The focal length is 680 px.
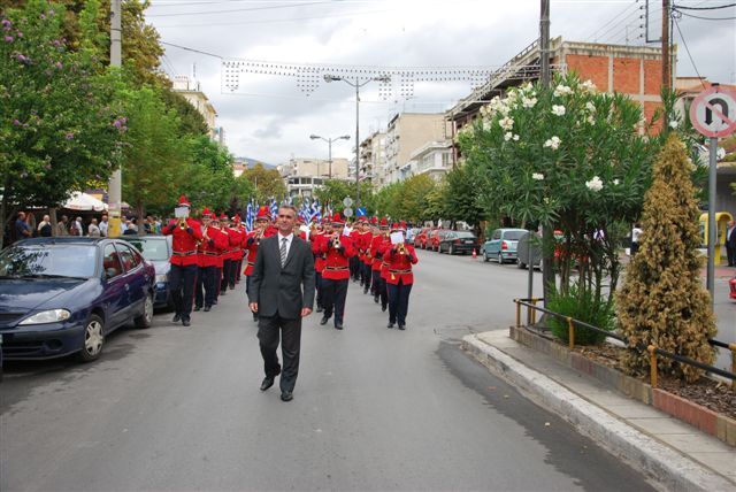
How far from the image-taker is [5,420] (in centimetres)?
590

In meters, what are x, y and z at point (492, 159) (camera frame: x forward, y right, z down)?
(8.16, 1.51, -1.05)

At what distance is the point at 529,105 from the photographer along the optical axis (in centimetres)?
789

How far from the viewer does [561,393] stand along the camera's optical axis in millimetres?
6469

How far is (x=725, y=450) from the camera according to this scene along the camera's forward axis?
188 inches

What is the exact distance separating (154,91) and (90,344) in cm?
2237

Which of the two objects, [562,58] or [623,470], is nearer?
[623,470]

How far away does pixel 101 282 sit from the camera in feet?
29.3

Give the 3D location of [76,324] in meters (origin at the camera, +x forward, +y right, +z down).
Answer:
(7.93, -3.42, 0.92)

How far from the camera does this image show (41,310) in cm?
768

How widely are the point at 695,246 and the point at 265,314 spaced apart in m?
4.05

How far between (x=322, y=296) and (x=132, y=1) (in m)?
17.9

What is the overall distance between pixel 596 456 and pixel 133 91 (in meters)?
22.4

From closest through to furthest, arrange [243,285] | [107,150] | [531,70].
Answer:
1. [107,150]
2. [243,285]
3. [531,70]

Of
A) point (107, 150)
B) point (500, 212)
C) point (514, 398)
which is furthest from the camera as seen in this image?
point (107, 150)

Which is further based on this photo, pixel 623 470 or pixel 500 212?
pixel 500 212

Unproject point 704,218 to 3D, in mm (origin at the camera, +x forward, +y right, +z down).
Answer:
(22703, 11295, -907)

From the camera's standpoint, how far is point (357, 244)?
15570 millimetres

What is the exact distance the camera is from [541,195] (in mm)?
7660

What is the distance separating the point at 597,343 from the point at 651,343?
2.20 meters

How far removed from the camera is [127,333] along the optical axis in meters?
10.7

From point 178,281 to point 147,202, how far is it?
16557mm

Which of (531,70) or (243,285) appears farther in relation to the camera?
(531,70)
